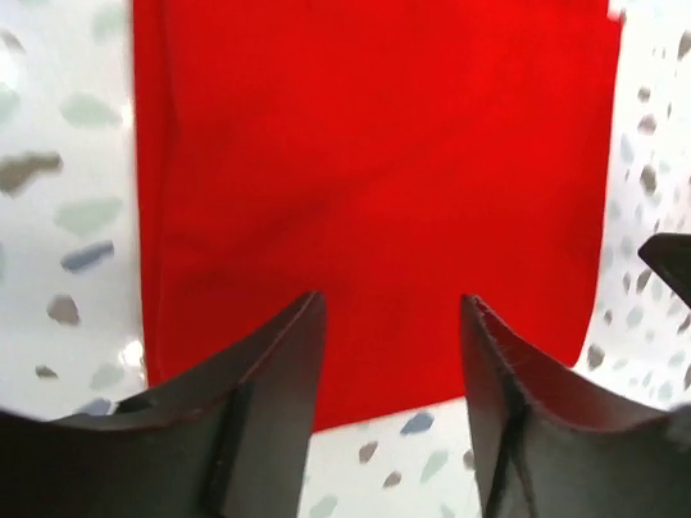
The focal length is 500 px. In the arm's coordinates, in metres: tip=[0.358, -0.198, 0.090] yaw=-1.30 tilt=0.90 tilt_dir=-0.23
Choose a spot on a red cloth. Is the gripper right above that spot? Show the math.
Red cloth: at (374, 125)
Spot straight below the gripper: (309, 269)
Offset right in the picture ~ 0.026 m
Offset up in the picture ~ 0.060 m
Picture right, in the arm's axes = (cos(yaw), sin(yaw)) = (cos(-1.30), sin(-1.30)) = (0.267, -0.964)
Picture up, in the arm's axes = (-sin(yaw), cos(yaw)) = (0.964, 0.267)
Move = offset right * picture right + offset up * picture up = 0.026 * (0.267, -0.964) + 0.060 * (0.964, 0.267) = (0.065, -0.009) m
Target = tip + move = (0.358, -0.198) + (0.065, -0.009) = (0.423, -0.207) m
Distance to move = sqrt(0.065**2 + (-0.009)**2) = 0.066 m
Lined up (within 0.02 m)? 0.066 >= 0.02, so no
